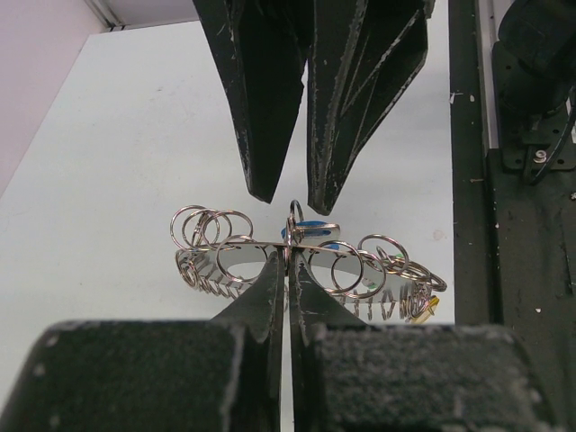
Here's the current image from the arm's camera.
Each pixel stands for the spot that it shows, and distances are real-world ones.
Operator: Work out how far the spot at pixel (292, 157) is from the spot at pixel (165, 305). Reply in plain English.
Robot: The vector from the spot at pixel (292, 157) to the spot at pixel (165, 305) has a length of 25.0 cm.
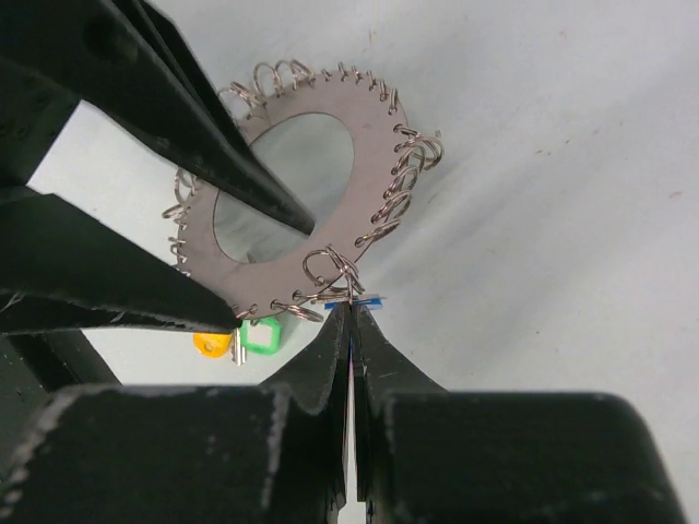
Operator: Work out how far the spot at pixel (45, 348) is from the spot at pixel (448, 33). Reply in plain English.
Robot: The vector from the spot at pixel (45, 348) to the spot at pixel (448, 33) has a length of 32.6 cm.
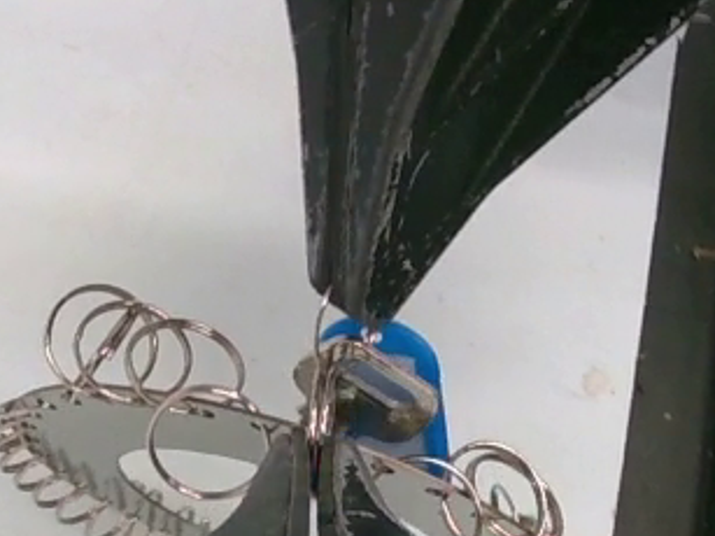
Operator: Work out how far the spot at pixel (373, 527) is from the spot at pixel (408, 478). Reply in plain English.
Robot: The vector from the spot at pixel (373, 527) to the spot at pixel (408, 478) has a length of 6.4 cm.
